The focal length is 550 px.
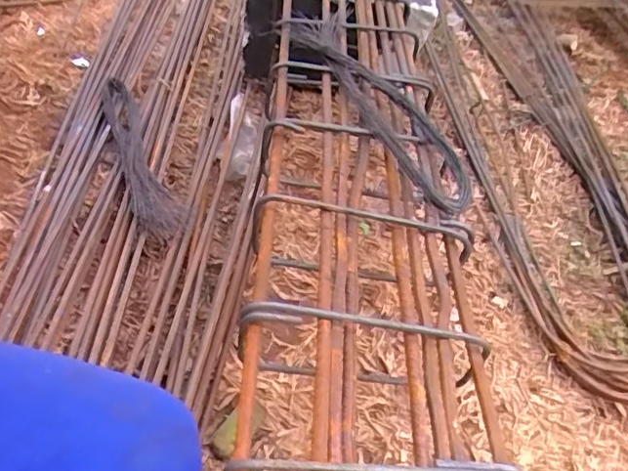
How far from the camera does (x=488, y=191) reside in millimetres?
985

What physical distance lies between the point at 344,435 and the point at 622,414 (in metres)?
0.47

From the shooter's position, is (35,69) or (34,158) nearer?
(34,158)

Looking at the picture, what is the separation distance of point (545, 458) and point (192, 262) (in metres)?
0.53

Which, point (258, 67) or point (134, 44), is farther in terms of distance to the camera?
point (134, 44)

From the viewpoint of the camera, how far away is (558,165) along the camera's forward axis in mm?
1060

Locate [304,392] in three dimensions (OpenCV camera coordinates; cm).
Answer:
(-1.3, 20.6, 72.0)

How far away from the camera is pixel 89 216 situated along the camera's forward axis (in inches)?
34.59

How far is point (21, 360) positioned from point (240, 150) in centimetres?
64.9

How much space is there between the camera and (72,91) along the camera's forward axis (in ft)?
3.64

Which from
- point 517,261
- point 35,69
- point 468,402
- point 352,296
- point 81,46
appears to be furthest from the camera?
point 81,46

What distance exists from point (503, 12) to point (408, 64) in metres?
0.59

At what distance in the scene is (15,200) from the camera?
34.16 inches

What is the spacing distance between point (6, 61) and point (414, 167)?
94.5 centimetres

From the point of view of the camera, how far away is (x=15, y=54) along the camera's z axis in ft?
3.78

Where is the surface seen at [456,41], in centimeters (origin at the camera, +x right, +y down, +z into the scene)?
(37.3, -50.9, 145.3)

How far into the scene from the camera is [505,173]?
1.07m

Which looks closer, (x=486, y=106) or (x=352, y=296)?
(x=352, y=296)

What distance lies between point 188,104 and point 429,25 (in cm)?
51.6

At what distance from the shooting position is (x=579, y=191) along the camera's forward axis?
3.299 ft

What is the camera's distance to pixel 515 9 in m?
1.37

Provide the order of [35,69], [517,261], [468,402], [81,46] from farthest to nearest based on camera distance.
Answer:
[81,46] → [35,69] → [517,261] → [468,402]

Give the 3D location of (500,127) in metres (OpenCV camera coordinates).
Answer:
(0.392, -0.227, 1.168)
